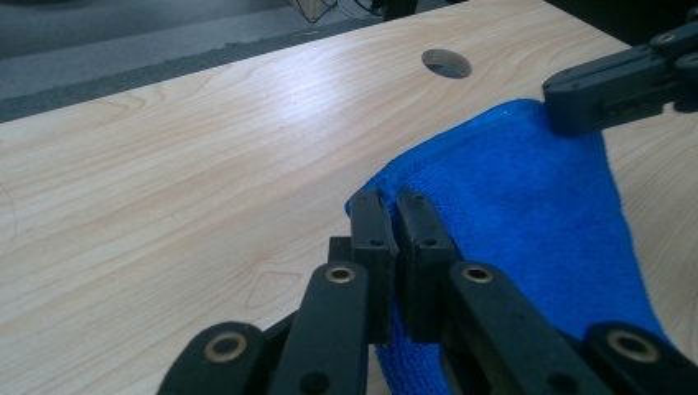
[INFO] deeper of the point at [381, 272] and the point at [680, 318]: the point at [680, 318]
[INFO] greater camera distance (the point at [190, 142], the point at [595, 313]): the point at [190, 142]
[INFO] farther target (the point at [63, 223], the point at [300, 144]): the point at [300, 144]
[INFO] 3D distance between the point at [680, 318] and the point at [183, 315]: 271 millimeters
